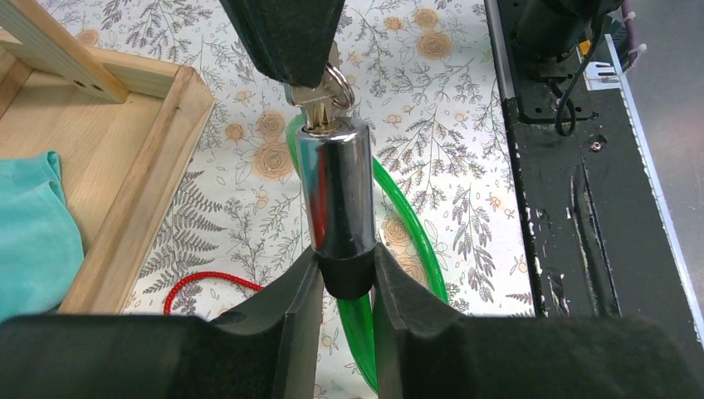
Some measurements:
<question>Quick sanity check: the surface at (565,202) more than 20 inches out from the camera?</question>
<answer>no</answer>
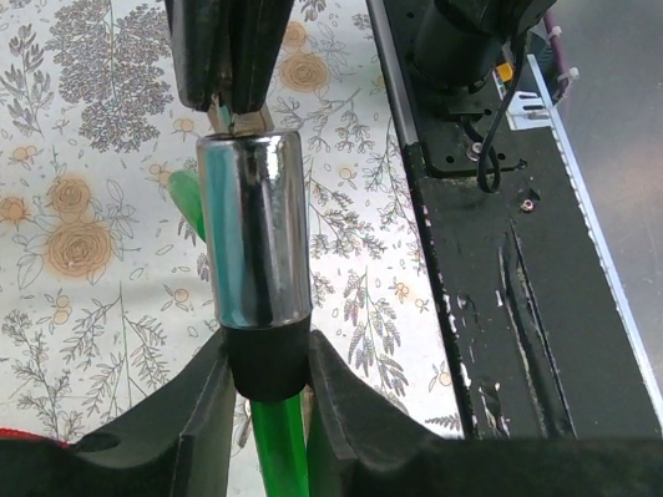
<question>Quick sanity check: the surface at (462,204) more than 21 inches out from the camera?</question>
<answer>no</answer>
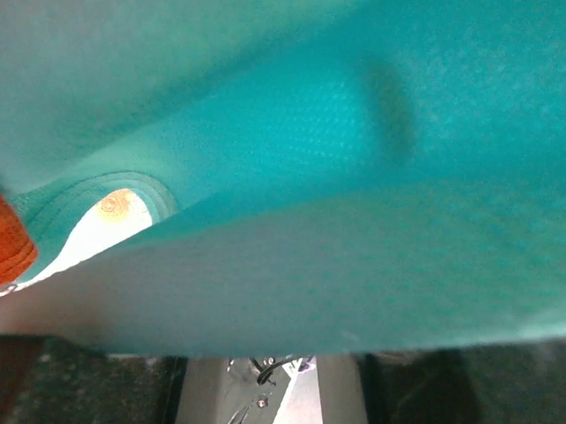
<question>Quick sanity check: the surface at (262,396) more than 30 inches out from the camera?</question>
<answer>no</answer>
